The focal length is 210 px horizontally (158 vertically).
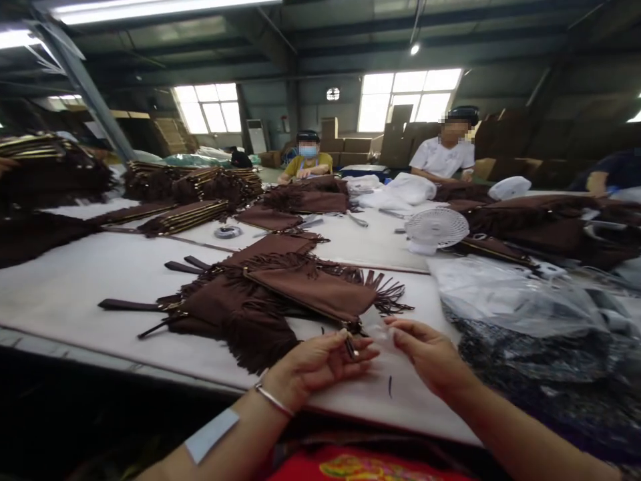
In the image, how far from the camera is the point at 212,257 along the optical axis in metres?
0.68

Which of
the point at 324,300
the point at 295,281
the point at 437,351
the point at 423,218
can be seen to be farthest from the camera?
the point at 423,218

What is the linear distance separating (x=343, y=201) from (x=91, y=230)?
115.6 centimetres

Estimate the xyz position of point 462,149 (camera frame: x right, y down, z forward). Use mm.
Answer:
(1014, -859, 1493)

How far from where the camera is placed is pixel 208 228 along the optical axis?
91.2 centimetres

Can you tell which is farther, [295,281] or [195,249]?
[195,249]

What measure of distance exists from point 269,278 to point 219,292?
11.8 cm

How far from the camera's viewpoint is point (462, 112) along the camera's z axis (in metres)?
1.33

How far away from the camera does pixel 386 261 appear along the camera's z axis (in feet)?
2.16

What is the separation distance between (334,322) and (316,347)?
0.13 m

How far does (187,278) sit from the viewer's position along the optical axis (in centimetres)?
58.3

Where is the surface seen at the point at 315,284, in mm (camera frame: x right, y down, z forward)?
(-11, 136, 477)

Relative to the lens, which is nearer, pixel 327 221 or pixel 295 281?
pixel 295 281

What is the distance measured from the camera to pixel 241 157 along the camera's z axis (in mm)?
6264

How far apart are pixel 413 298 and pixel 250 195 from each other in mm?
1098

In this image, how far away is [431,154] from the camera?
4.965 feet

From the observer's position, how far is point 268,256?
1.992 feet

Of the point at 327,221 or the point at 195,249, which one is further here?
the point at 327,221

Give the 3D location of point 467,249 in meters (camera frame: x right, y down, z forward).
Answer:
(0.505, 0.043, 0.714)

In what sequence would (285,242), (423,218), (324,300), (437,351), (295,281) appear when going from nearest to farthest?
(437,351), (324,300), (295,281), (423,218), (285,242)

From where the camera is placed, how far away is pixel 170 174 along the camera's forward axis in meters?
1.29

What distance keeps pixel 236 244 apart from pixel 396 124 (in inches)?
271.12

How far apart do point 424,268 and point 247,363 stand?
53.9 cm
